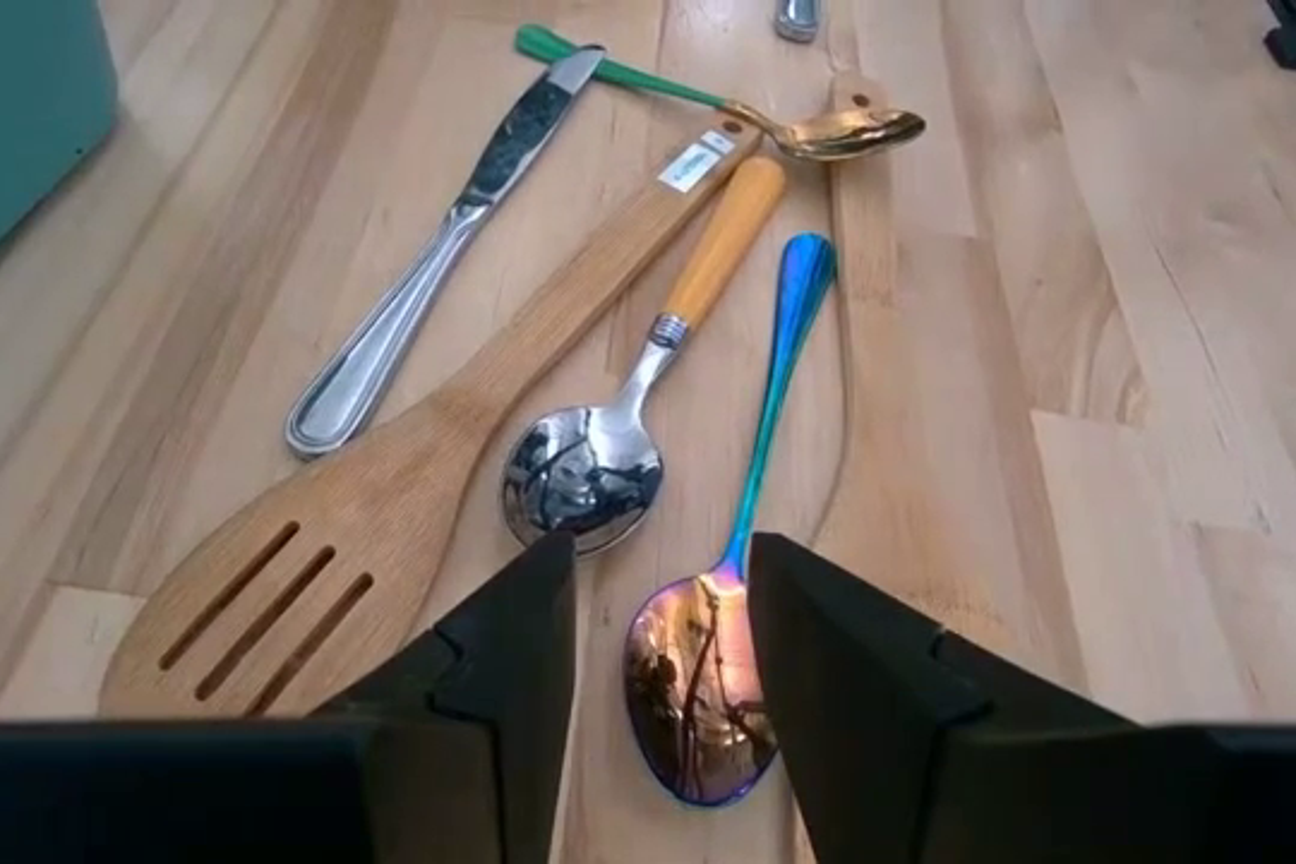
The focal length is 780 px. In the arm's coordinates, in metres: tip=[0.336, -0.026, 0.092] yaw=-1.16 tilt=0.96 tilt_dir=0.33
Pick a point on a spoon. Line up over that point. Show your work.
Spoon: at (699, 718)
Where the gripper would land: (593, 742)
Gap right in the picture ≈ 0.021 m
Gap up in the picture ≈ 0.002 m
Picture right, in the arm's axes = (cos(yaw), sin(yaw)) = (cos(-1.16), sin(-1.16)) = (0.399, -0.917)
Picture up, in the arm's axes = (-sin(yaw), cos(yaw)) = (0.917, 0.399)
Move = gap right · picture right + gap up · picture up = 0.021 · (0.399, -0.917) + 0.002 · (0.917, 0.399) = (0.010, -0.018) m
Goal = tip + move = (0.336, -0.026) + (0.010, -0.018) = (0.346, -0.044) m
Distance to move = √(0.010² + (-0.018)²) = 0.021 m
Lined up to begin with (within 0.02 m)? 0.021 ≥ 0.02, so no
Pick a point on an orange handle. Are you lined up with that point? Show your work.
Orange handle: at (752, 193)
Where the gripper would land: (593, 742)
Gap right in the picture ≈ 0.054 m
Gap up in the picture ≈ 0.190 m
Picture right, in the arm's axes = (cos(yaw), sin(yaw)) = (cos(-1.16), sin(-1.16)) = (0.399, -0.917)
Picture up, in the arm's axes = (-sin(yaw), cos(yaw)) = (0.917, 0.399)
Move = gap right · picture right + gap up · picture up = 0.054 · (0.399, -0.917) + 0.190 · (0.917, 0.399) = (0.196, 0.026) m
Goal = tip + move = (0.336, -0.026) + (0.196, 0.026) = (0.532, 0.000) m
Distance to move = √(0.196² + 0.026²) = 0.198 m
Lined up (within 0.02 m)? 0.198 ≥ 0.02, so no
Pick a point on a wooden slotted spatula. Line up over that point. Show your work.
Wooden slotted spatula: at (284, 608)
Where the gripper would land: (593, 742)
Gap right in the picture ≈ -0.077 m
Gap up in the picture ≈ 0.026 m
Picture right, in the arm's axes = (cos(yaw), sin(yaw)) = (cos(-1.16), sin(-1.16)) = (0.399, -0.917)
Picture up, in the arm's axes = (-sin(yaw), cos(yaw)) = (0.917, 0.399)
Move = gap right · picture right + gap up · picture up = -0.077 · (0.399, -0.917) + 0.026 · (0.917, 0.399) = (-0.007, 0.081) m
Goal = tip + move = (0.336, -0.026) + (-0.007, 0.081) = (0.329, 0.055) m
Distance to move = √((-0.007)² + 0.081²) = 0.081 m
Lined up to begin with (within 0.02 m)? 0.081 ≥ 0.02, so no
